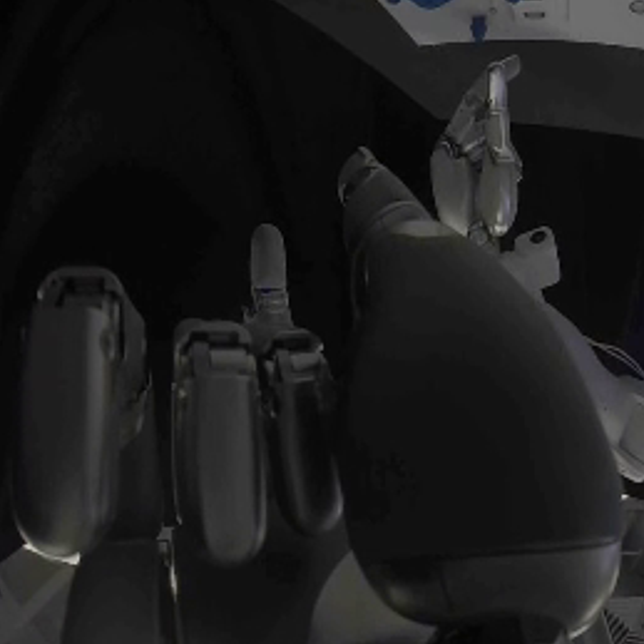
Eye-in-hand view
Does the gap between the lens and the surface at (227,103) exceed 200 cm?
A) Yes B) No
B) No
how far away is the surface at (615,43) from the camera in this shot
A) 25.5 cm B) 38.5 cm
A) 25.5 cm
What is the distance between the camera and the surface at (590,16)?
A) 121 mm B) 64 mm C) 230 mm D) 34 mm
C) 230 mm
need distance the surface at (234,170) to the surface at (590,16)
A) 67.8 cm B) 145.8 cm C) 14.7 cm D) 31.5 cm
A) 67.8 cm
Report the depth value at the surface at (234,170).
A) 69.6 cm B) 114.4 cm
A) 69.6 cm
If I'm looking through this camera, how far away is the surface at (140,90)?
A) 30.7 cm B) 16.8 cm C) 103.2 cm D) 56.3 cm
D) 56.3 cm
